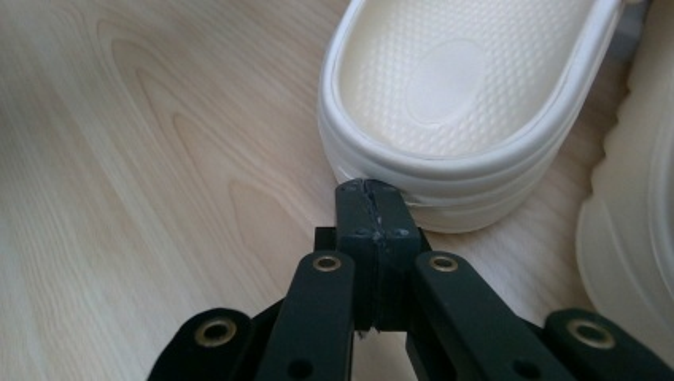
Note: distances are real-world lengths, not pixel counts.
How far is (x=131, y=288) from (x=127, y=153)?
7.3 centimetres

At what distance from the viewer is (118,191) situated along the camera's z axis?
0.172 m

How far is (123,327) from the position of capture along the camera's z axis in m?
0.141

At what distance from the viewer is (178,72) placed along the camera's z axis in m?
0.202

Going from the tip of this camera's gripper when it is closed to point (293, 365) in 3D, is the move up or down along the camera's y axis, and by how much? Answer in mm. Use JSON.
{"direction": "down", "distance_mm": 18}

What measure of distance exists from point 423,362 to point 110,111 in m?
0.211

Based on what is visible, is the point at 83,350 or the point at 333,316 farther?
the point at 83,350

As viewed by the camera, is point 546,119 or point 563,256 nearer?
point 546,119

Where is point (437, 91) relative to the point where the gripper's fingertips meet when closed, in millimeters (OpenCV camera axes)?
(24, -39, 1)

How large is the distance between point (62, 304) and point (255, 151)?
10.7cm

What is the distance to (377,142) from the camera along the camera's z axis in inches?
3.73

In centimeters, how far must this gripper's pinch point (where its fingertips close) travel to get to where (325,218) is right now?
3.8

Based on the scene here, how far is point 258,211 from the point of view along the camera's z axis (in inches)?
6.07

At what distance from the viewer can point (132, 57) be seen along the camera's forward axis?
214 millimetres

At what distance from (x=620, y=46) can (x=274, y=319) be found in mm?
190

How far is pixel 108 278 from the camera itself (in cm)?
15.2

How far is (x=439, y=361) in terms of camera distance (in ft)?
0.211

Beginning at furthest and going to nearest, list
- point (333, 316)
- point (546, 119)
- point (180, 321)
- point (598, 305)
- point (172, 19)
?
point (172, 19), point (180, 321), point (598, 305), point (546, 119), point (333, 316)

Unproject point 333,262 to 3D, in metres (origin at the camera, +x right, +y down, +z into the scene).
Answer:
(-0.001, 0.015, 0.073)

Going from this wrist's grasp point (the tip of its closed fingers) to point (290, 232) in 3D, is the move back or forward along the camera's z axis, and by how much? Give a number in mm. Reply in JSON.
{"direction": "forward", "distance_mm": 35}

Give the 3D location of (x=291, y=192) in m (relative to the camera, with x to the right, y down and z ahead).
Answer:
(-0.020, 0.001, 0.156)

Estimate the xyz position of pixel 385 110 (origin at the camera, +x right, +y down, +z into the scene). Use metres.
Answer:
(0.016, -0.026, 0.114)

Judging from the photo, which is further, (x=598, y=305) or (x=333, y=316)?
(x=598, y=305)

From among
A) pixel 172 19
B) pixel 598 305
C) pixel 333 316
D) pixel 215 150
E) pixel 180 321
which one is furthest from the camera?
pixel 172 19

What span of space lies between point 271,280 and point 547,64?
0.121 meters

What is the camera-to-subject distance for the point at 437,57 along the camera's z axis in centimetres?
11.9

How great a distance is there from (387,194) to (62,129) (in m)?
0.203
